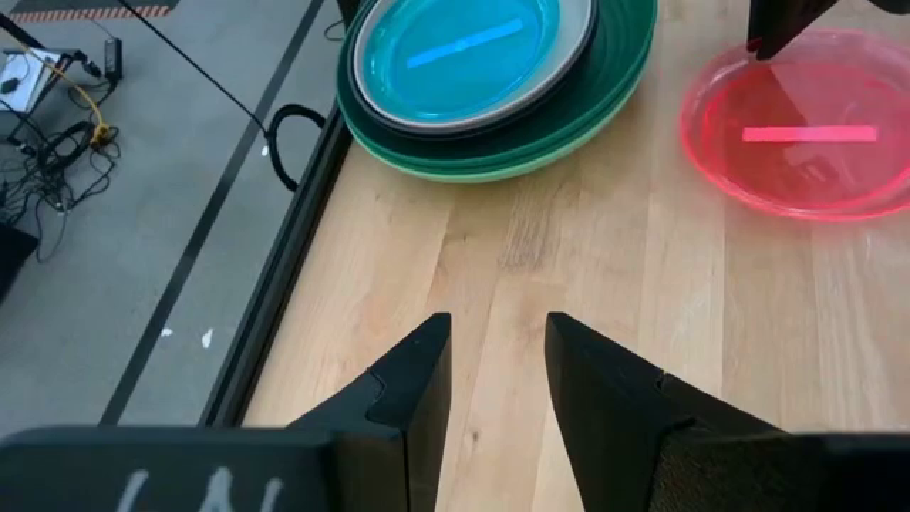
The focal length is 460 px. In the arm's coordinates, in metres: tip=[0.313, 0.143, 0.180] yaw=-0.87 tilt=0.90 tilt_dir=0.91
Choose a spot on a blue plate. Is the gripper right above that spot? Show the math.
Blue plate: at (457, 51)
Spot straight below the gripper: (562, 450)
Error right in the image ~ -0.044 m
Error up in the image ~ 0.289 m
Image right, in the arm's axes = (cos(yaw), sin(yaw)) = (cos(-0.87), sin(-0.87)) = (0.645, -0.764)
Image up, in the arm's axes = (-sin(yaw), cos(yaw)) = (0.764, 0.645)
Move = error right * image right + error up * image up = -0.044 * (0.645, -0.764) + 0.289 * (0.764, 0.645) = (0.192, 0.220) m
Goal = tip + move = (0.313, 0.143) + (0.192, 0.220) = (0.505, 0.363) m
Length of the move = sqrt(0.192**2 + 0.220**2) = 0.292 m
Lined up (within 0.02 m)? 0.292 >= 0.02, so no
